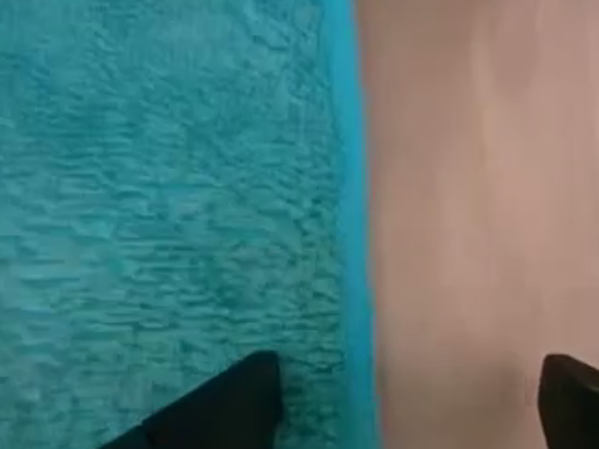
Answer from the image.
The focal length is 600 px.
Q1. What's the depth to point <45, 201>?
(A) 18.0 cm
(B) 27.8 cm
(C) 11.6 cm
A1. (C) 11.6 cm

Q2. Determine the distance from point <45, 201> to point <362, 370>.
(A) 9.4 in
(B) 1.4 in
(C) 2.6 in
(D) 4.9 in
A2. (C) 2.6 in

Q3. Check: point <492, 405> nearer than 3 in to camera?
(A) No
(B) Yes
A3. (A) No

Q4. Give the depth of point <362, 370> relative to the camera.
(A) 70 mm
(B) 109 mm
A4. (B) 109 mm

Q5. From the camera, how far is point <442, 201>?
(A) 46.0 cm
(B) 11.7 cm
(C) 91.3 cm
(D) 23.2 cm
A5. (B) 11.7 cm

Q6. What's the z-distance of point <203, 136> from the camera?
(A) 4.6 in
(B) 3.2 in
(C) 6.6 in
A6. (A) 4.6 in

